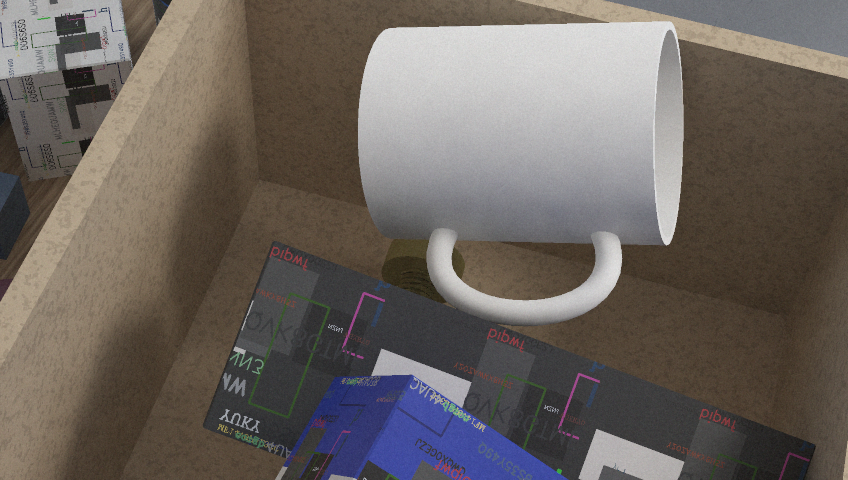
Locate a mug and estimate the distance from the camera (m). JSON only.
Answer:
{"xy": [524, 147], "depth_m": 0.522}

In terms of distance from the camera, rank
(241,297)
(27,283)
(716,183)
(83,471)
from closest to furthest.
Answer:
(27,283) → (83,471) → (716,183) → (241,297)

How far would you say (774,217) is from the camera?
64.3 cm

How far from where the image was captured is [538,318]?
1.748 ft

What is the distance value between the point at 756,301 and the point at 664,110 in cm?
15.1

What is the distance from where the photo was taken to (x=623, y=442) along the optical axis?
0.51 m

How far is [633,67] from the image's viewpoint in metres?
0.52

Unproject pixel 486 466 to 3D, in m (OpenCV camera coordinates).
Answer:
(0.019, 0.067, 0.419)

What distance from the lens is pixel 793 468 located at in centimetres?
51.9

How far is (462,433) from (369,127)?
0.16 meters

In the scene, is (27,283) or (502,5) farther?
(502,5)

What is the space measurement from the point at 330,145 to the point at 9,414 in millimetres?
252

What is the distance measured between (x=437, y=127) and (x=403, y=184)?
0.088 ft

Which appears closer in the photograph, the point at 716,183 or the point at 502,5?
the point at 502,5

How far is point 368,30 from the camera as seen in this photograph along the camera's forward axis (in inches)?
24.54

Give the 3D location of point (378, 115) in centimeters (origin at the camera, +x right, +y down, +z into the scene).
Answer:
(-1.7, -4.7, 53.9)

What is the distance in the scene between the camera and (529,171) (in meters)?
0.53

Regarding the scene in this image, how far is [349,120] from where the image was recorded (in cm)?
67.6
